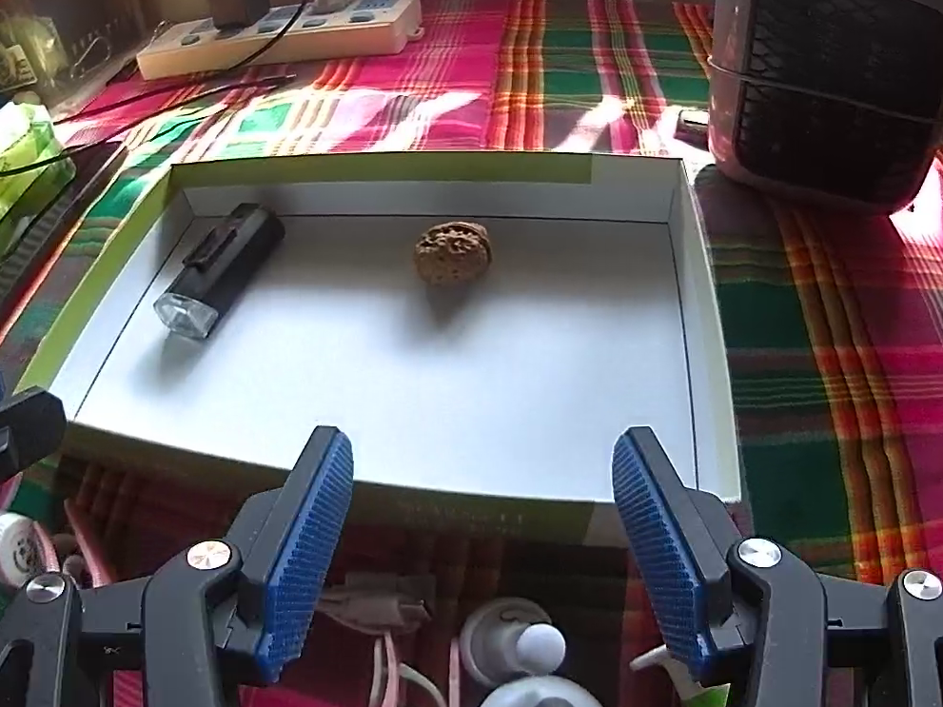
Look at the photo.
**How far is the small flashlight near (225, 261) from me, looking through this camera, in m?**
0.229m

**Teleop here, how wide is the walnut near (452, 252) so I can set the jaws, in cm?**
2.9cm

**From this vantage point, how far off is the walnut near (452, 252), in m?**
0.214m

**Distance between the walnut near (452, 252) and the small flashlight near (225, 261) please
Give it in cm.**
9.7cm

